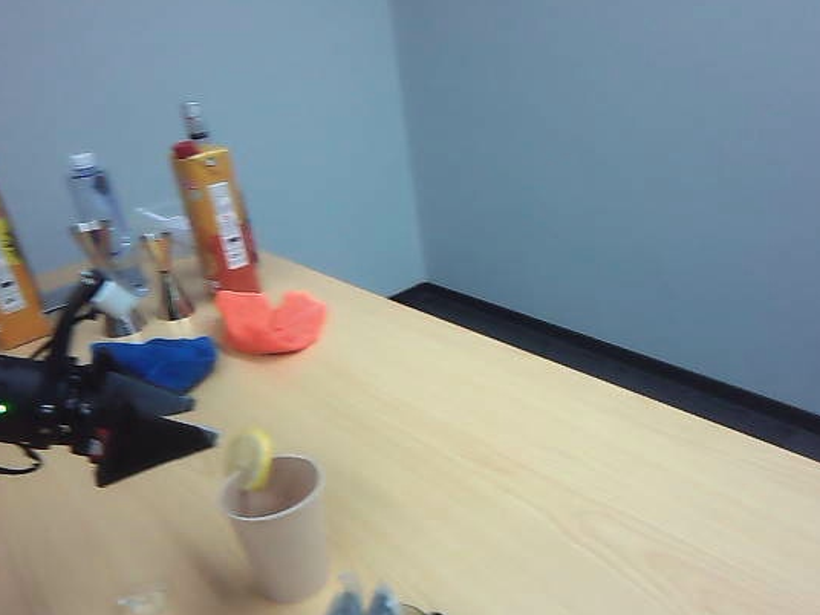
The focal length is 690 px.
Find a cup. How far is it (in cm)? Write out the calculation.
Location: (279, 519)
Opposite edges: (268, 481), (314, 591)
Span in pixels = sqrt((314 - 268)**2 + (591 - 481)**2) = 119 px
True span ~ 9.2 cm
Depth = focal length * true span / span in pixels = 690 * 9.2 / 119 = 53.3 cm
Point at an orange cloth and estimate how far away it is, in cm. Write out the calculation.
Location: (259, 328)
Opposite edges: (225, 322), (323, 322)
Span in pixels = 323 - 225 = 98 px
True span ~ 13.1 cm
Depth = focal length * true span / span in pixels = 690 * 13.1 / 98 = 92.2 cm
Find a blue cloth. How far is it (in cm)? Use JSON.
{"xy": [173, 366], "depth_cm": 84.0}
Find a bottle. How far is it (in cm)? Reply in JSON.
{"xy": [92, 191], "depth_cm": 107.4}
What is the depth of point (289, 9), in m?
2.186
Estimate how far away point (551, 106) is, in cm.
208.7
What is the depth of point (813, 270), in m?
1.697
